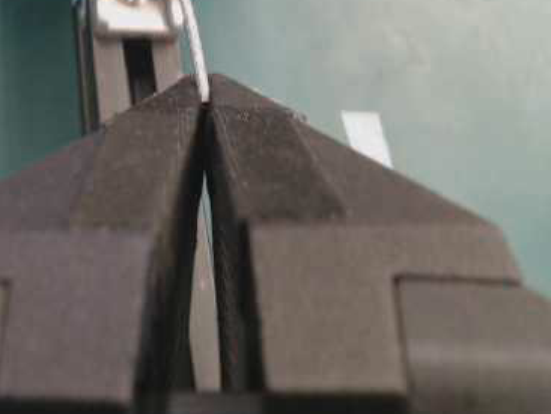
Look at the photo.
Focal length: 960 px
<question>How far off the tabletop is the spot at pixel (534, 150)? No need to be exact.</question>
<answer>0 centimeters</answer>
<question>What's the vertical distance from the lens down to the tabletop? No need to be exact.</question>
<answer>20 centimeters</answer>
